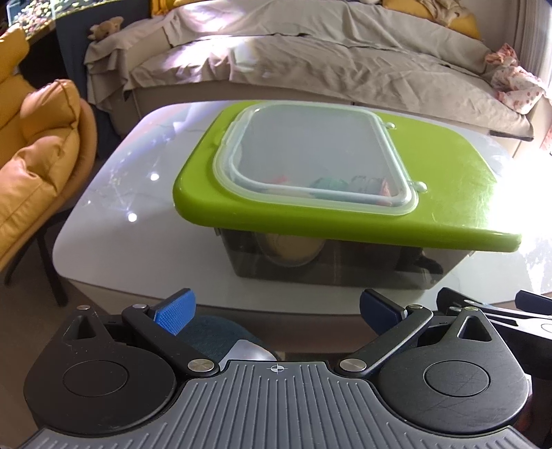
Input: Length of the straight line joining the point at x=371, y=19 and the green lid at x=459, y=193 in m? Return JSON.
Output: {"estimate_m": 1.518}
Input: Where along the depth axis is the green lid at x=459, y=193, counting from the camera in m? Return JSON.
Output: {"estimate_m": 0.205}
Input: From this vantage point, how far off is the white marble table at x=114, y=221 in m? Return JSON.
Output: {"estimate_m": 0.386}
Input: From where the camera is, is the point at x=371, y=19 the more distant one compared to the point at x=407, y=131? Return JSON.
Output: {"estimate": true}
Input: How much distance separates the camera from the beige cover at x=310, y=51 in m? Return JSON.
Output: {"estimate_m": 0.930}
